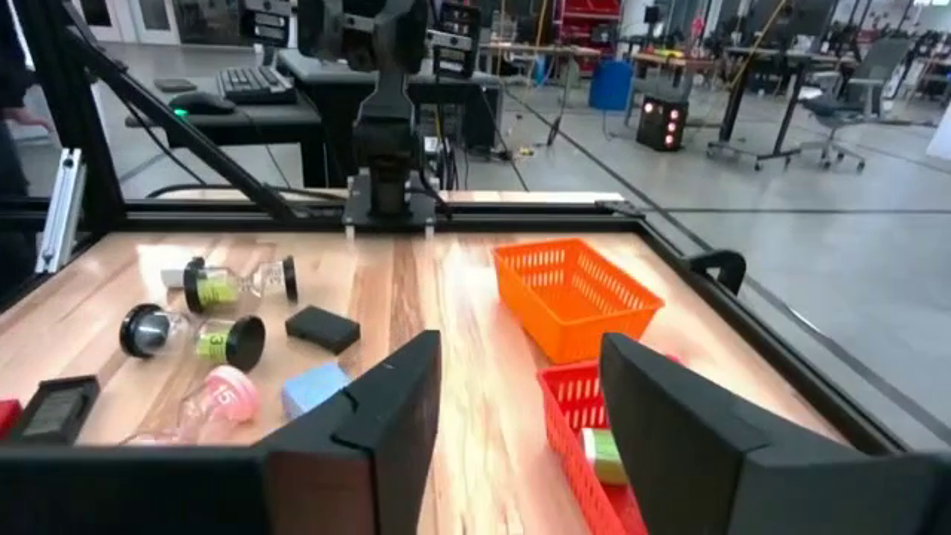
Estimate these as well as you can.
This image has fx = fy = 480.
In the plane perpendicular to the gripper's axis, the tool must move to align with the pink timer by 19.0 cm to the left and 15.2 cm down.
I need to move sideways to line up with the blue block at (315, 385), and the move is 13.0 cm to the left.
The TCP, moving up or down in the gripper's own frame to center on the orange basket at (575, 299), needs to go 16.7 cm down.
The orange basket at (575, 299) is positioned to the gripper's right.
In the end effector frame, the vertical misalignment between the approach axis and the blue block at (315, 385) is 15.2 cm down.
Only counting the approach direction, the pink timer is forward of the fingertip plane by 18.3 cm.
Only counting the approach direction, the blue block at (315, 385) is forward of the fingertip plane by 20.8 cm.
